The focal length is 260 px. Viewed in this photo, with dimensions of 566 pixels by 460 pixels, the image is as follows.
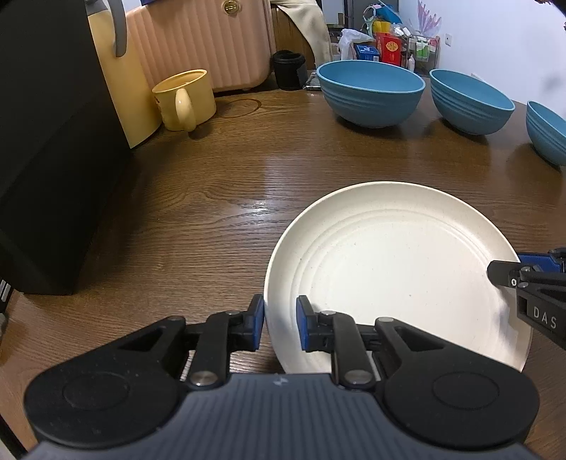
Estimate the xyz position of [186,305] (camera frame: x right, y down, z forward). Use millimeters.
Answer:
(-78, 57, 197)

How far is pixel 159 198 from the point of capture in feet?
0.93

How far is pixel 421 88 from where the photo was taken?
25.5 centimetres

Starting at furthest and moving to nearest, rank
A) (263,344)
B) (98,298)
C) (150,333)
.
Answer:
(98,298) → (263,344) → (150,333)

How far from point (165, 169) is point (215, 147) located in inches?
2.94

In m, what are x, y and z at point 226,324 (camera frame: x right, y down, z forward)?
(-0.021, 0.032, 0.091)

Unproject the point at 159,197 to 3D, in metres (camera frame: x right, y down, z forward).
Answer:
(-0.146, -0.045, 0.285)

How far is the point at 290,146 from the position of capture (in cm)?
31.6

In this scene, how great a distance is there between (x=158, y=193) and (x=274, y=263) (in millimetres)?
199

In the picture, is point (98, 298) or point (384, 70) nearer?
point (98, 298)

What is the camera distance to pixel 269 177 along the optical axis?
282mm

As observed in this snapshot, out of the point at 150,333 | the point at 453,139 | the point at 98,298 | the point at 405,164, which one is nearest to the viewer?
the point at 150,333

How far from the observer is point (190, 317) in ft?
0.62

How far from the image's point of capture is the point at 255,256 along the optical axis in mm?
221

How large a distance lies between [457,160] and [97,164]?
467mm

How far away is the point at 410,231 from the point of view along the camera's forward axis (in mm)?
198

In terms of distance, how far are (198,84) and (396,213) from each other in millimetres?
335

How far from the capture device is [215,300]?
19.8 cm

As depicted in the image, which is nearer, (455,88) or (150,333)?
(150,333)

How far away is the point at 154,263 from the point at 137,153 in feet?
0.77

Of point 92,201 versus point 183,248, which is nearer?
point 183,248

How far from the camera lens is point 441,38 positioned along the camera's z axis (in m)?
1.24

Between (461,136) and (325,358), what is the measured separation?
37.1 centimetres
